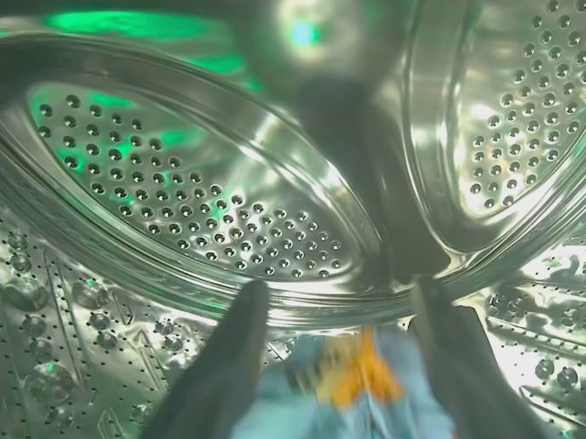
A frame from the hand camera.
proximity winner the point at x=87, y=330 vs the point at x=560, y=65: the point at x=560, y=65
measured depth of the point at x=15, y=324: 0.292 meters
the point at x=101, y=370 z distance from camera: 0.309 meters
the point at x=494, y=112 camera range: 0.289 meters
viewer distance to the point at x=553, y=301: 0.303 meters
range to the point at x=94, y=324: 0.330 meters
